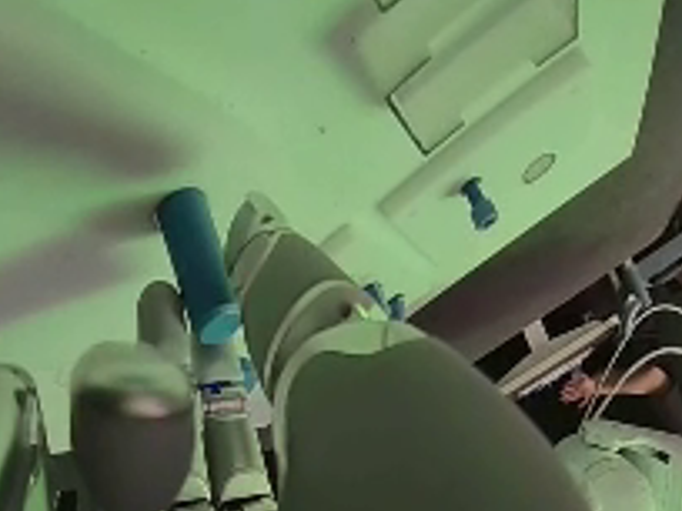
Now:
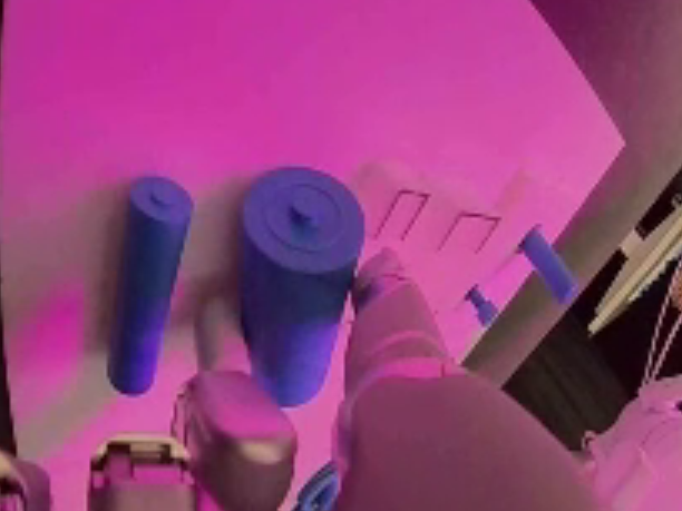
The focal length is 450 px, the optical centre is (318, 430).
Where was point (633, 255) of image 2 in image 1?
[537, 348]
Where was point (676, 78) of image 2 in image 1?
out of view
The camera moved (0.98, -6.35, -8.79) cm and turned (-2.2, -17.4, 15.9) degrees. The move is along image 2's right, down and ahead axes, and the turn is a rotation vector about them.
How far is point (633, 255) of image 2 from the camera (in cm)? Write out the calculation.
In image 1: (537, 348)
Lens distortion: too large to triangulate
Depth ≈ 135.0 cm
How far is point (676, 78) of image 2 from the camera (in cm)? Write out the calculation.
In image 1: out of view, so can't triangulate
Depth ≈ 25.0 cm
